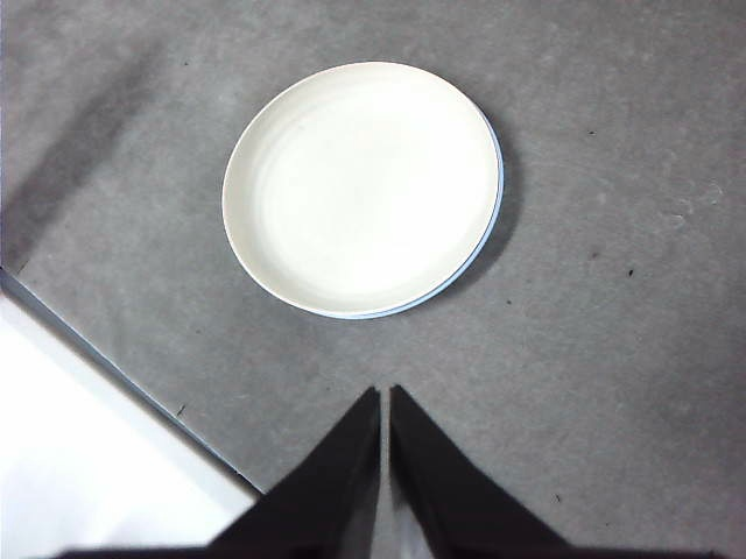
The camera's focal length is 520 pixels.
Tell me the width of the blue plate located at (x=495, y=188) in the real world. I need it in mm. Roughly is fine. Just the number. Answer: 212
Tell me the width of the white plate located at (x=363, y=188) in the real world. I need it in mm. Roughly is fine. Just the number. Answer: 212
